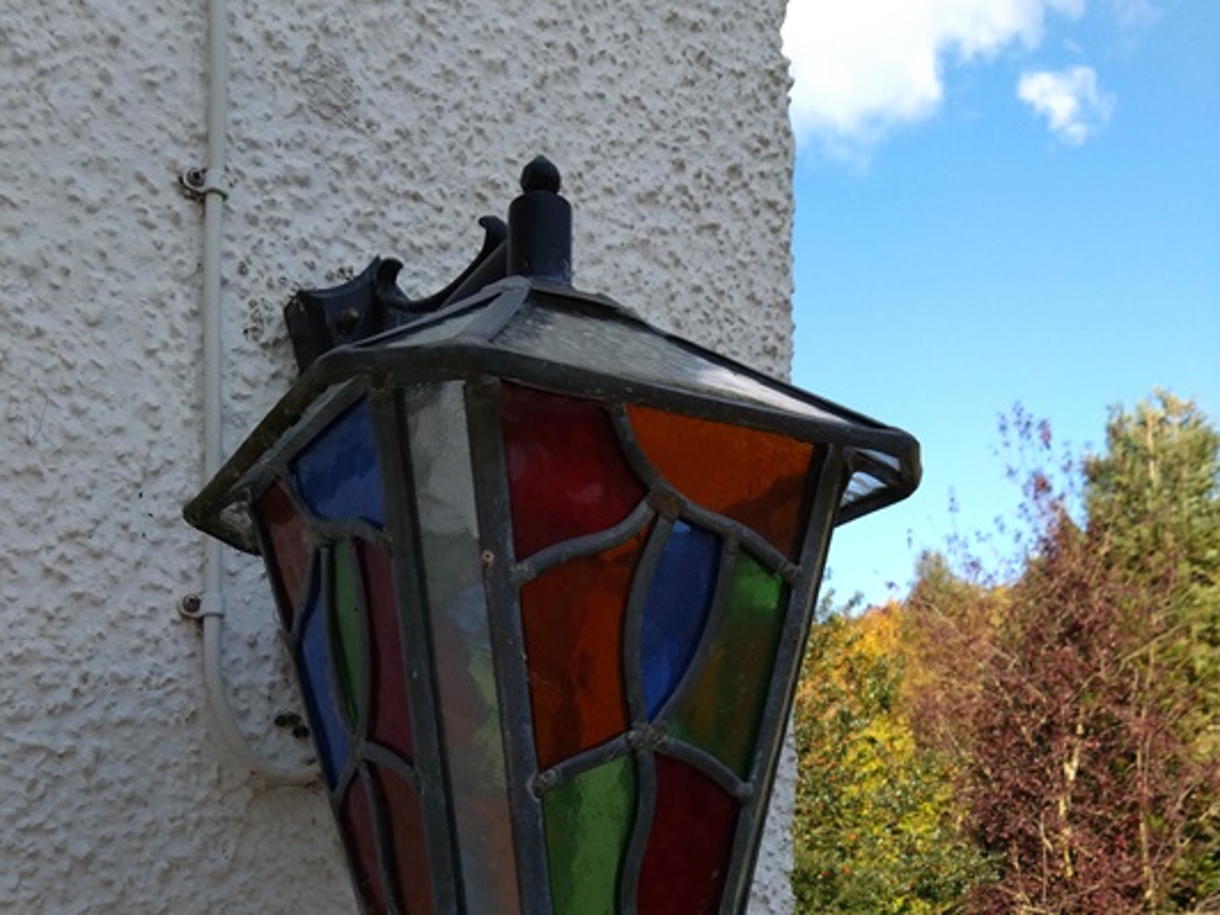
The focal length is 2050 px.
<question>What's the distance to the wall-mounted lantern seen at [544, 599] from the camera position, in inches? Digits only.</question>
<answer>33.4</answer>
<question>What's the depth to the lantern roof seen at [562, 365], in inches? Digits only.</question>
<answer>32.5</answer>
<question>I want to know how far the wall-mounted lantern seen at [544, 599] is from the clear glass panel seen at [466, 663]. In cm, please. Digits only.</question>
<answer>4.3</answer>
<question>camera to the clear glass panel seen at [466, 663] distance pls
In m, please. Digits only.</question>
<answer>0.856</answer>
